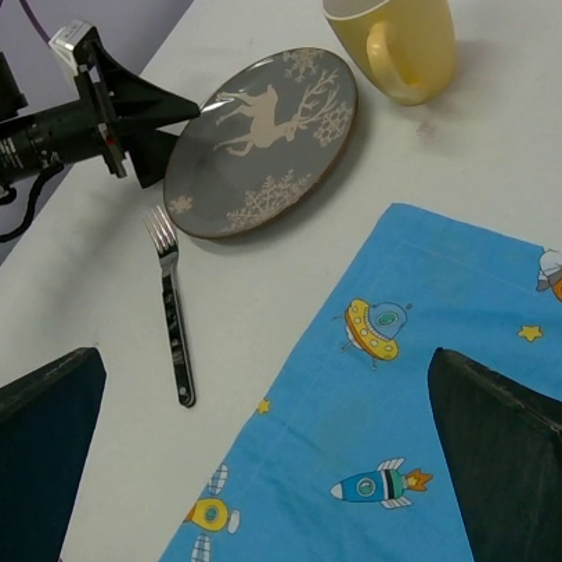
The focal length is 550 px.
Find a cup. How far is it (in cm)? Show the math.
Position in the image: (385, 4)
Edge pixels: (343, 43), (449, 8)
Span in the image = √((449 - 343)² + (43 - 8)²) = 112 px
Physical span ≈ 7.9 cm
Depth = focal length · physical span / span in the image = 550 · 7.9 / 112 = 38.8 cm
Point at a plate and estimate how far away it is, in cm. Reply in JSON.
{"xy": [272, 132], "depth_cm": 52.0}
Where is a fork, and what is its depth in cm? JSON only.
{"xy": [158, 223], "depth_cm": 56.2}
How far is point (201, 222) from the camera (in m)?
0.50
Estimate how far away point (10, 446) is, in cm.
9.7
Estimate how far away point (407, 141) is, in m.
0.43
